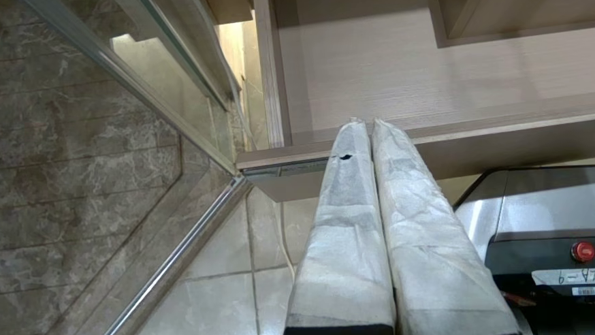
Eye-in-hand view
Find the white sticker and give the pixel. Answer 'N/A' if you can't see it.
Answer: <579, 276>
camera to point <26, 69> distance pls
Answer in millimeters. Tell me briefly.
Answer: It's about 911mm away.
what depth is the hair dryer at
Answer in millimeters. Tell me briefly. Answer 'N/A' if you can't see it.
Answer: N/A
